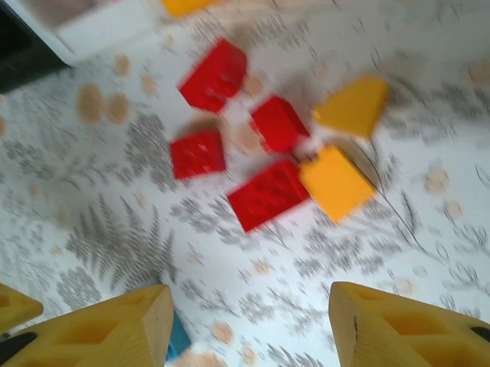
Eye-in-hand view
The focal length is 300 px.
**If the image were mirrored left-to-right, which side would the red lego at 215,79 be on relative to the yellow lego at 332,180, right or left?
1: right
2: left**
1

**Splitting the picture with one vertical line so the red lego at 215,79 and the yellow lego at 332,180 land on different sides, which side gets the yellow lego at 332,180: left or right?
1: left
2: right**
2

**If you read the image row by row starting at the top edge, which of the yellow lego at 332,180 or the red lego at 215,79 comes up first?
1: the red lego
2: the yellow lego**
1

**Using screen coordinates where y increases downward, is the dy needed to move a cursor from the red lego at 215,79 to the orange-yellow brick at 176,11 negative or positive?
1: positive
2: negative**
2

